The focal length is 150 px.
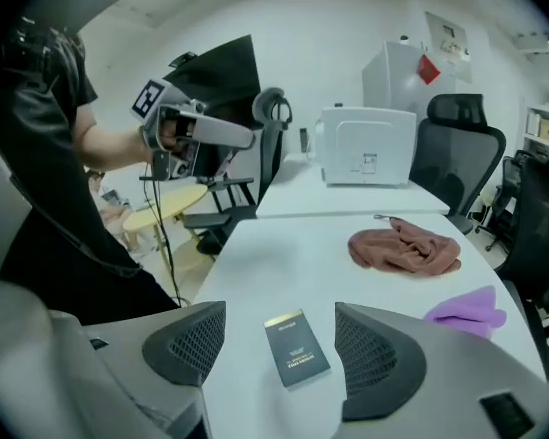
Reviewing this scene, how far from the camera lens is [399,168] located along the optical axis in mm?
419

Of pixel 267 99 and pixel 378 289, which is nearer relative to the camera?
pixel 378 289

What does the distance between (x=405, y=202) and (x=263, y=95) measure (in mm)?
707

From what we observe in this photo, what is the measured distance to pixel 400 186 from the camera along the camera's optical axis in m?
0.48

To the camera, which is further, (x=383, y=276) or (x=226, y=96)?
(x=226, y=96)

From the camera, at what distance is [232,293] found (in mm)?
261

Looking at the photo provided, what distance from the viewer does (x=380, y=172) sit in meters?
0.45

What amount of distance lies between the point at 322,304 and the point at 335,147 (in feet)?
1.52

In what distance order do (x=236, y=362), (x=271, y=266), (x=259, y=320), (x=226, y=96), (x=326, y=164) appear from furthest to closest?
(x=226, y=96) > (x=326, y=164) > (x=271, y=266) > (x=259, y=320) > (x=236, y=362)

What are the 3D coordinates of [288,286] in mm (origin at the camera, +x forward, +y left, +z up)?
(257, -25, -122)

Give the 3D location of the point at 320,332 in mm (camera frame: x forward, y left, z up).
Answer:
(178, -67, -163)

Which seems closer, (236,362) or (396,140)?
(236,362)

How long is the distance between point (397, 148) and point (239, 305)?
62.6 cm

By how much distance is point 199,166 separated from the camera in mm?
234

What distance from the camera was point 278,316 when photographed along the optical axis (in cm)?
21.1

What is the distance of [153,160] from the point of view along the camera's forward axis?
202 millimetres

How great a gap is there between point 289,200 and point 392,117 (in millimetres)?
442

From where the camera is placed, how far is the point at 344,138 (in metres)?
0.43

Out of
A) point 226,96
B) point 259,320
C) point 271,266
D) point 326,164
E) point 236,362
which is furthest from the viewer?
point 226,96

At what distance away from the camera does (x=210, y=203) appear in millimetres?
2153

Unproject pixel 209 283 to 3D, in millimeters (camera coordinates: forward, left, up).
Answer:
(290, 140, -135)

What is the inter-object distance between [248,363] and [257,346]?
2.8 cm

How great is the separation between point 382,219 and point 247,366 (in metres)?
0.46
